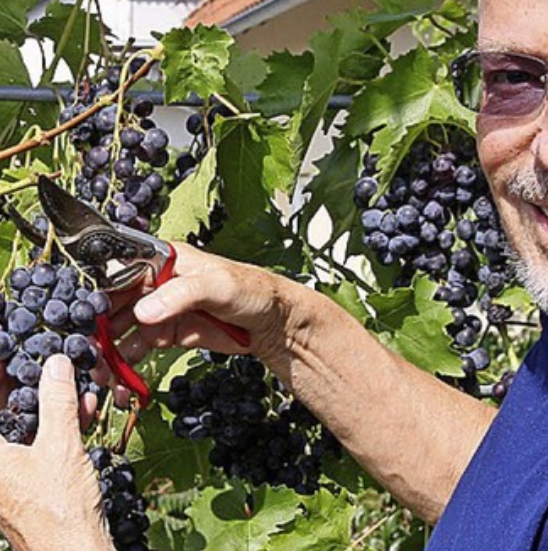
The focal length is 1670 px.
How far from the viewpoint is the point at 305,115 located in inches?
118

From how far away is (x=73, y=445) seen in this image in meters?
2.18

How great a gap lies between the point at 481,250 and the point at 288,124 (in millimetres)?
418

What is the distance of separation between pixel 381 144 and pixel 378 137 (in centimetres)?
1

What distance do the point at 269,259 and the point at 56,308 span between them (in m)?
0.91

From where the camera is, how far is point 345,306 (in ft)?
10.0

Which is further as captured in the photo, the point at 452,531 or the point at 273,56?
the point at 273,56

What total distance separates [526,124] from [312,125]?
1.00m

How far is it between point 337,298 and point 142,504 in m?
0.65

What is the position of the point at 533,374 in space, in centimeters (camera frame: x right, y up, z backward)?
(37, -14, -235)

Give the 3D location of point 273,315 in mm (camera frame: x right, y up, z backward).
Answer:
(-1, -63, -2654)

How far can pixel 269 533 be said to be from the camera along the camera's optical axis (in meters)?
2.94

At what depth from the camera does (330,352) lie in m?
2.75

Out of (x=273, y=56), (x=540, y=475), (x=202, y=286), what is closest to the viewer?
(x=540, y=475)

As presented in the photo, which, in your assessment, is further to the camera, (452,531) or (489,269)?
(489,269)

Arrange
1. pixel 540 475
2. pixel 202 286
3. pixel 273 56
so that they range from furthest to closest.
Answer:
pixel 273 56, pixel 202 286, pixel 540 475

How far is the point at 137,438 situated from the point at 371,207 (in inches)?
23.9

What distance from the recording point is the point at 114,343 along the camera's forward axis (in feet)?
8.28

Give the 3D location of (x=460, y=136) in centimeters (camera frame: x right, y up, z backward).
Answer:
(34, 26, -307)

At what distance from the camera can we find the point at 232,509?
3.01 metres

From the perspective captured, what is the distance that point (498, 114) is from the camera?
218 centimetres

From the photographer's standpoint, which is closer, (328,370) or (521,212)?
(521,212)

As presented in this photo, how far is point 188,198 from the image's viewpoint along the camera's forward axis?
2.84m
